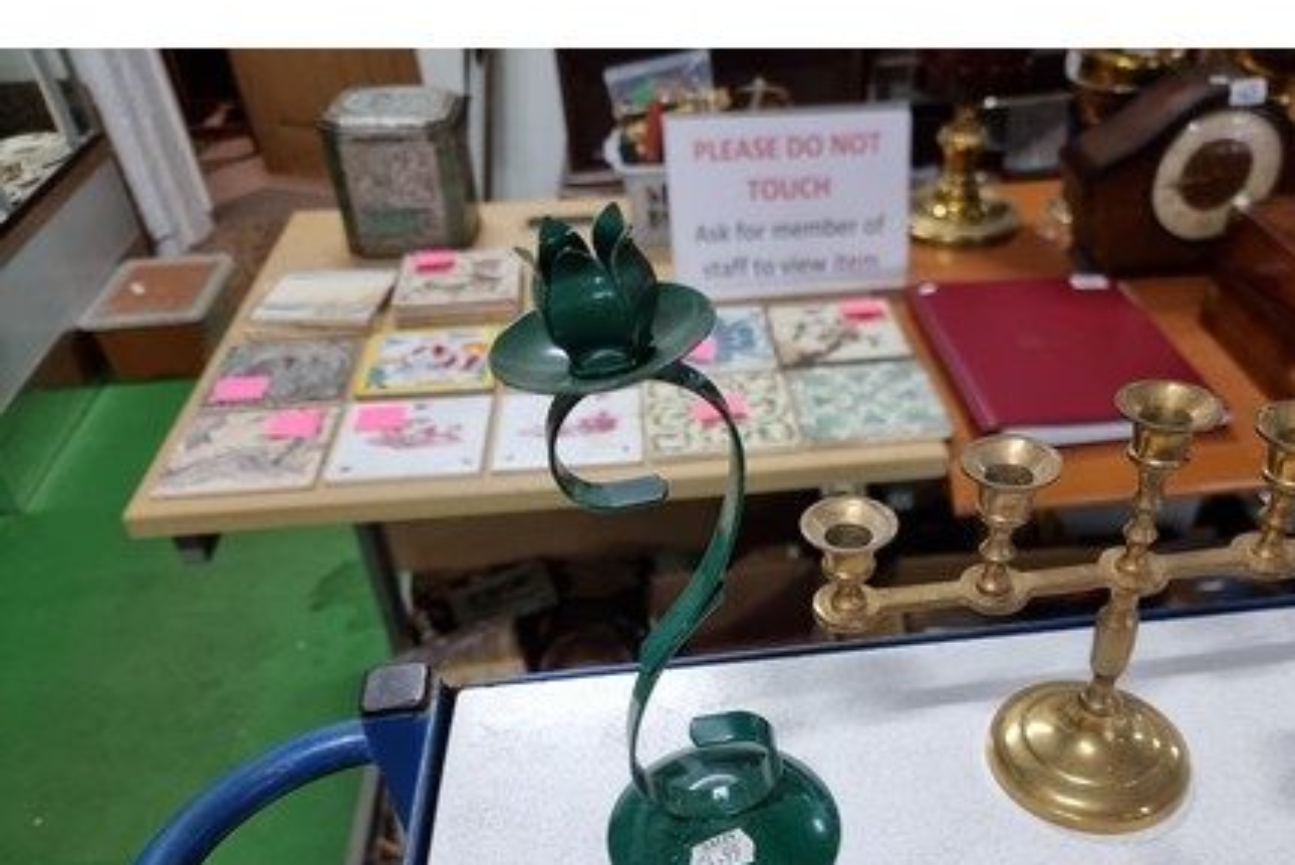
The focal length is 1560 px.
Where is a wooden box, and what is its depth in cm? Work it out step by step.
Pixel: (161, 314)
Endpoints: (103, 351), (230, 269)
Apparent size = sqrt((230 - 103)^2 + (351 - 269)^2) = 151 px
True size ≈ 21.5 cm
Distance from the camera = focal length * true size / apparent size = 1560 * 21.5 / 151 = 222.1 cm
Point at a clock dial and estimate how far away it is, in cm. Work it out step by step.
Pixel: (1215, 173)
Endpoints: (1160, 224), (1266, 119)
Apparent size = sqrt((1266 - 1160)^2 + (224 - 119)^2) = 149 px
True size ≈ 12.9 cm
Distance from the camera = focal length * true size / apparent size = 1560 * 12.9 / 149 = 135.1 cm
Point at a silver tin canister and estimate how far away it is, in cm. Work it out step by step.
Pixel: (402, 170)
Endpoints: (371, 88), (429, 245)
Apparent size = sqrt((429 - 371)^2 + (245 - 88)^2) = 167 px
True size ≈ 15.4 cm
Distance from the camera = focal length * true size / apparent size = 1560 * 15.4 / 167 = 143.9 cm
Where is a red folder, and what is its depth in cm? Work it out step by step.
Pixel: (1046, 354)
Endpoints: (917, 320), (1200, 384)
Apparent size = sqrt((1200 - 917)^2 + (384 - 320)^2) = 290 px
True size ≈ 23.8 cm
Distance from the camera = focal length * true size / apparent size = 1560 * 23.8 / 290 = 128.0 cm
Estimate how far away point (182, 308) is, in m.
2.220
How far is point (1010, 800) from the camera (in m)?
0.897
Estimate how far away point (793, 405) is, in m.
1.257
